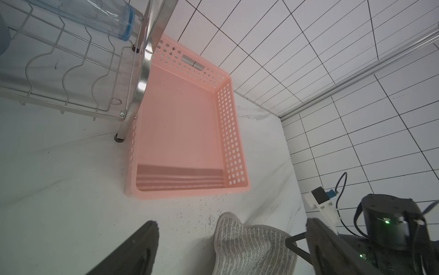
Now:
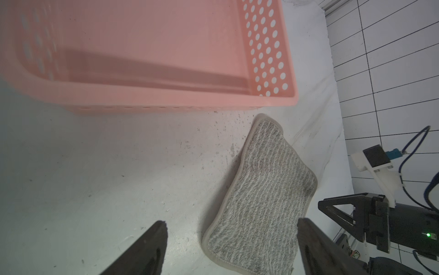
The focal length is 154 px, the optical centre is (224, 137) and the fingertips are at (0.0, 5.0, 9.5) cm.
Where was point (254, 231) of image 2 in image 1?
out of view
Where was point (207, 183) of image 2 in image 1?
[191, 244]
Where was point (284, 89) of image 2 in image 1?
[243, 180]
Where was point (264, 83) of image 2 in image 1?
[232, 175]
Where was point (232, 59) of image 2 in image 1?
[214, 158]
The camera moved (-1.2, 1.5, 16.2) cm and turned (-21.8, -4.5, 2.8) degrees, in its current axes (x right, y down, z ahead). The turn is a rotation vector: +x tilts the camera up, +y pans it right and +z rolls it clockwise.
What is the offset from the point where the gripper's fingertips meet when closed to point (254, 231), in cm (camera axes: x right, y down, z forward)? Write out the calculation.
Same point in image 1: out of view, so can't triangulate
Estimated depth ~ 25.1 cm
Right of the camera ~ 4.7 cm
Down from the camera ~ 14.3 cm
Offset = (right, down, depth) - fingertips = (4.7, 14.3, 25.1) - (0.0, 5.0, 9.5) = (4.7, 9.3, 15.6) cm
Is that point where the fingertips would close? no
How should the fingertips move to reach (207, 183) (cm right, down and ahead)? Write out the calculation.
Same point in image 1: (191, 244)
Lens distortion: small, but non-square pixels can throw off triangulation
Estimated depth ~ 20.9 cm
Right of the camera ~ -2.3 cm
Down from the camera ~ 5.8 cm
Offset = (right, down, depth) - fingertips = (-2.3, 5.8, 20.9) - (0.0, 5.0, 9.5) = (-2.3, 0.8, 11.4) cm
Is that point where the fingertips would close? no
